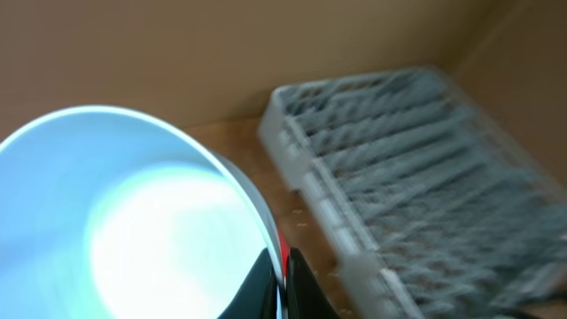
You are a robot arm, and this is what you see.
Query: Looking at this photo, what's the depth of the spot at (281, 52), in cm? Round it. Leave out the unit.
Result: 50
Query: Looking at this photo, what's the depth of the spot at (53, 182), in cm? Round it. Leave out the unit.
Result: 10
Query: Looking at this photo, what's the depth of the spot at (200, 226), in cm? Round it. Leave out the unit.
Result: 12
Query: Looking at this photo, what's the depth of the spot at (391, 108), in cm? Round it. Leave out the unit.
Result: 69
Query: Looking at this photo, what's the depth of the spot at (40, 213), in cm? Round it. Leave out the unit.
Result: 10
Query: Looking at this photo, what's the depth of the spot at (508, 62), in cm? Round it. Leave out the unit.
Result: 73
